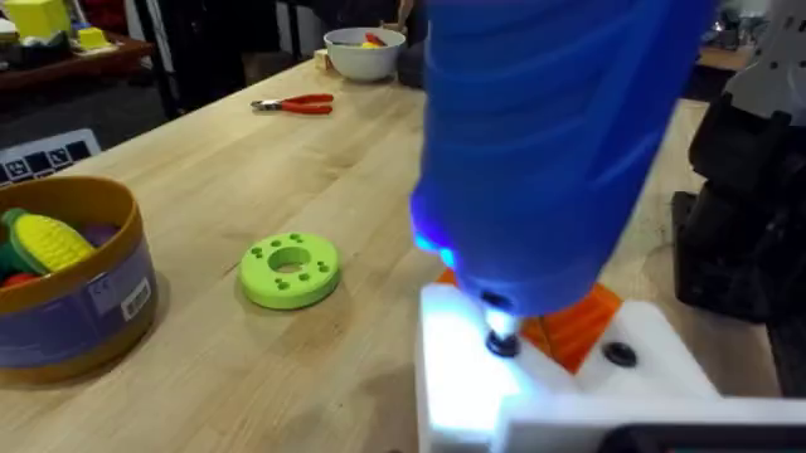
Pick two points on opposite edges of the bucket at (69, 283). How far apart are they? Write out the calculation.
True size ~ 15.7 cm
Edges: (79, 176), (79, 375)
Size in the image = 375 - 176 = 199 px
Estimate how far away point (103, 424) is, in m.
0.303
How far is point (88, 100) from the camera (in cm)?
325.0
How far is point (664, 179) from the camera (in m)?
0.592
